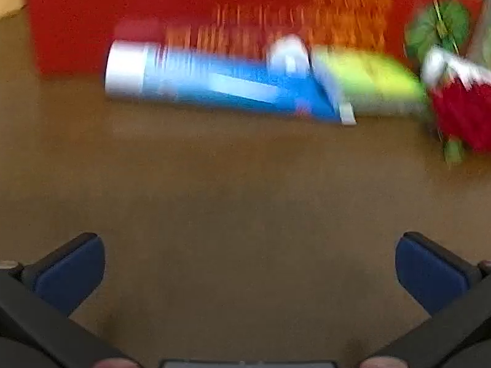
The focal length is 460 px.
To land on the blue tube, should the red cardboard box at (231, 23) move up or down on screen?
down
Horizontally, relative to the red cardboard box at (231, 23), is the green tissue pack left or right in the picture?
right
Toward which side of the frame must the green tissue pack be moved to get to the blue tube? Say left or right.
left
